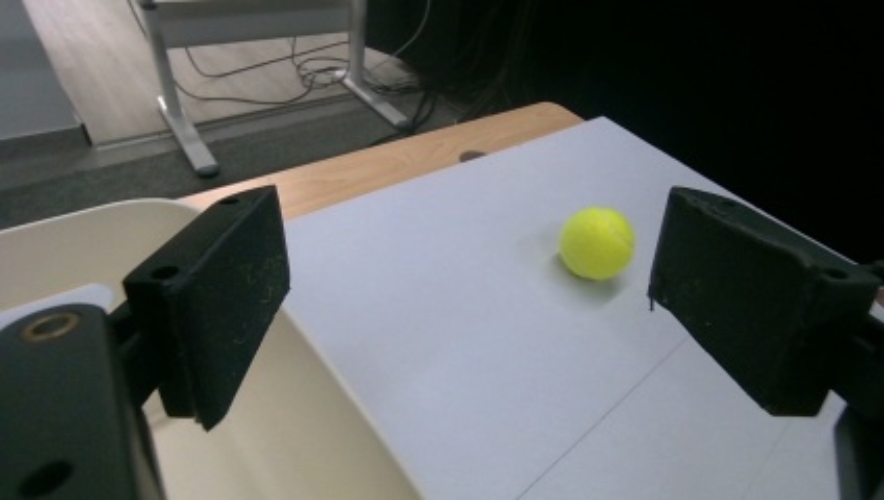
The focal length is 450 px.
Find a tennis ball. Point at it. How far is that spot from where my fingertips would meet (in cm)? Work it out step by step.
Where the fingertips would meet: at (461, 230), depth ≈ 10.8 cm
Tennis ball: at (597, 242), depth ≈ 39.1 cm
Forward = object depth - fingertip depth = 39.1 - 10.8 = 28.3 cm
Right of the fingertips ≈ 13.0 cm
Down from the fingertips ≈ -0.2 cm
Total distance = √(forward² + right² + down²) = √(28.3² + 13.0² + (-0.2)²) = 31.1 cm
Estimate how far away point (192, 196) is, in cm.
45.7
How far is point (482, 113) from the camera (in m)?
1.733
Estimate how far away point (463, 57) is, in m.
1.869
